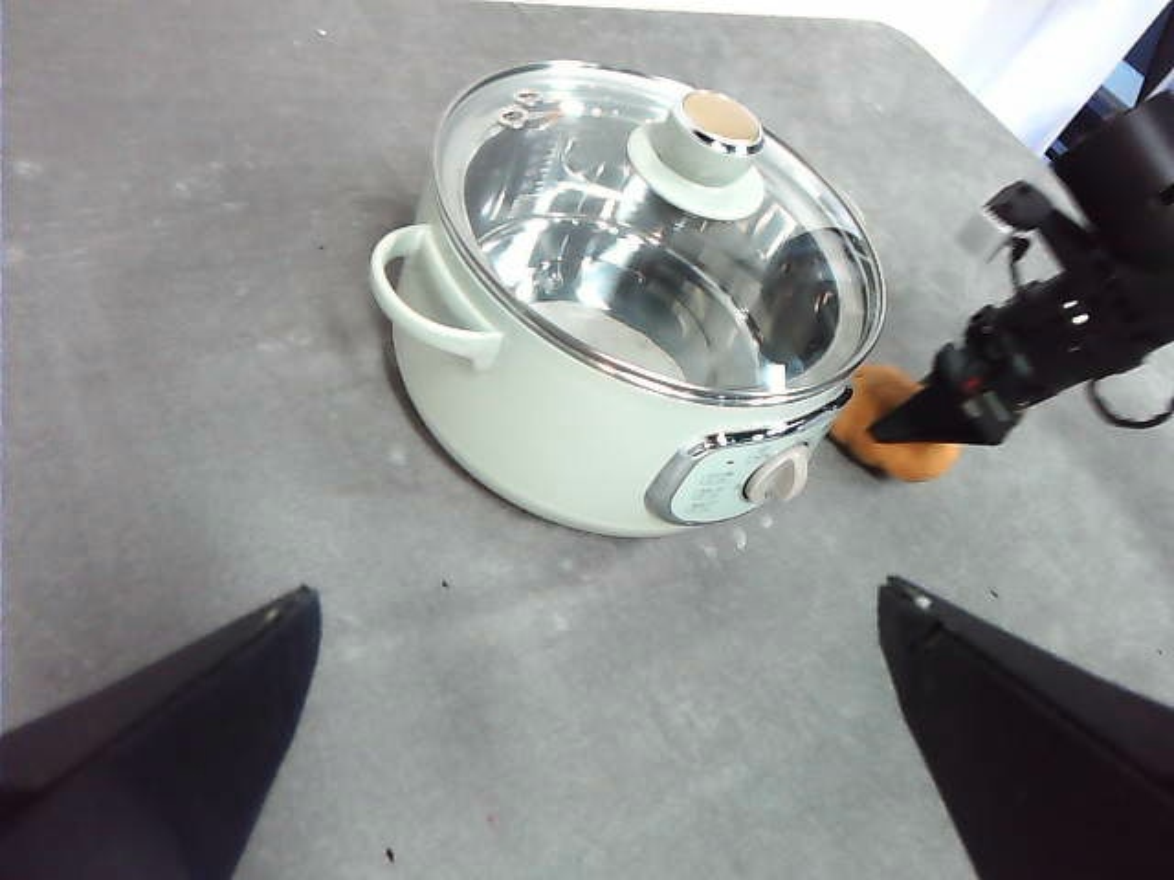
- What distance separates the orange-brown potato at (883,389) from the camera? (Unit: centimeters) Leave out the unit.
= 52.7
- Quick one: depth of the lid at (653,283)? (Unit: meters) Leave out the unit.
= 0.525
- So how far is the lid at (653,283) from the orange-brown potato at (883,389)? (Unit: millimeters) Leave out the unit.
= 160
